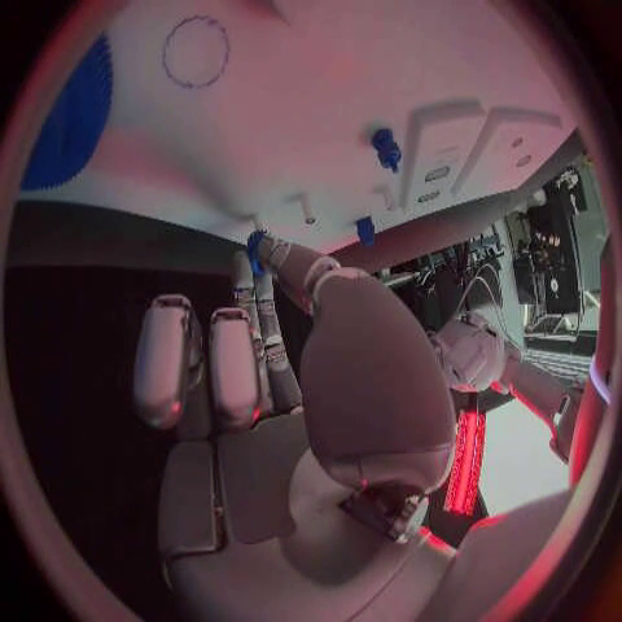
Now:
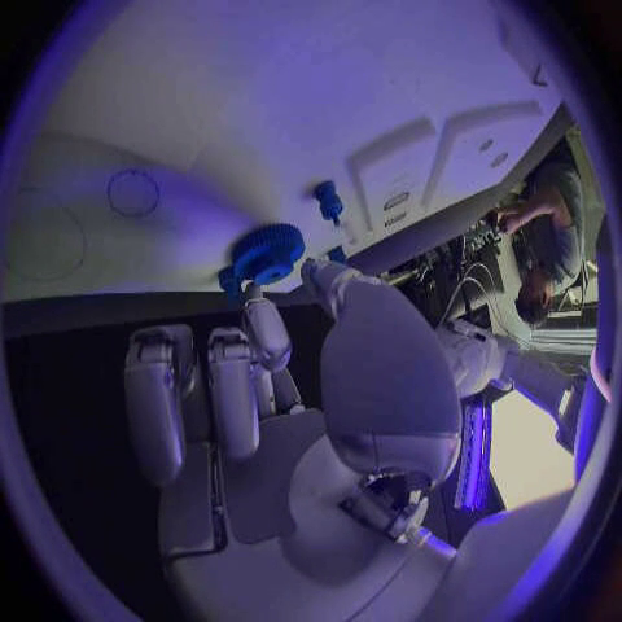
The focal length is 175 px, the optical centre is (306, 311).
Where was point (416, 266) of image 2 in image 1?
[417, 268]
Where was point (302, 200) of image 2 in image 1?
[360, 142]
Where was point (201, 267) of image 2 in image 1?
[230, 199]
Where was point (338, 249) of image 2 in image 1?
[367, 220]
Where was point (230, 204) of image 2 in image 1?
[293, 115]
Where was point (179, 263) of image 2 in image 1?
[208, 184]
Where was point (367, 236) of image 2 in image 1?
[397, 212]
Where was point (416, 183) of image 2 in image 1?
[457, 161]
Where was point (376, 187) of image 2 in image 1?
[427, 151]
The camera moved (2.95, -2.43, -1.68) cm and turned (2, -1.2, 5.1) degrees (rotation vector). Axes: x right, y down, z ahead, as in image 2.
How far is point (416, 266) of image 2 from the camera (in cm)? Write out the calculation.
Same point in image 1: (417, 268)
Lens distortion: too large to triangulate
Depth ~ 129.1 cm
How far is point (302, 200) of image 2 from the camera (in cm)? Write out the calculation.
Same point in image 1: (360, 142)
Lens distortion: too large to triangulate
Depth ~ 10.3 cm
